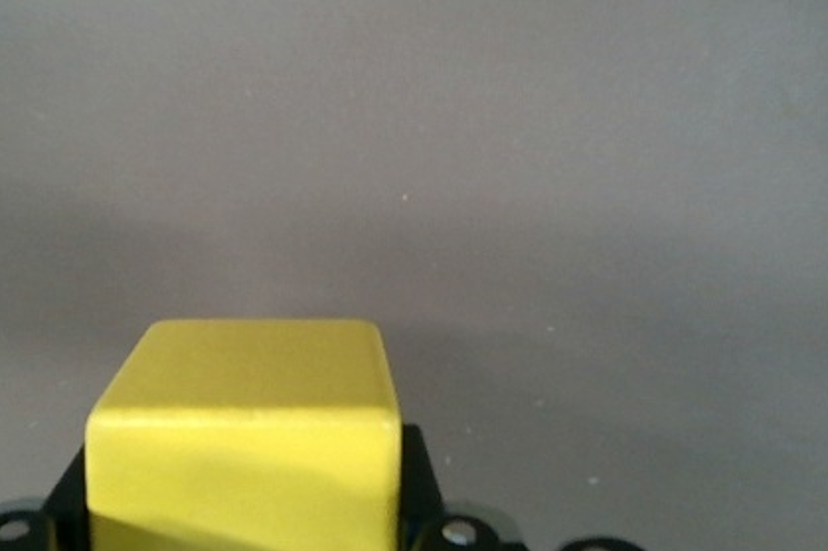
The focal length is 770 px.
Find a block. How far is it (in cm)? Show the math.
Pixel: (244, 437)
Opposite edges: (87, 489), (398, 489)
Apparent size = 398 − 87 = 311 px
Actual size ≈ 5.0 cm
Distance = focal length × actual size / apparent size = 770 × 5.0 / 311 = 12.4 cm
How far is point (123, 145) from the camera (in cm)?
25.2
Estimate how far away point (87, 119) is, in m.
0.251
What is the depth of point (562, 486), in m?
0.266
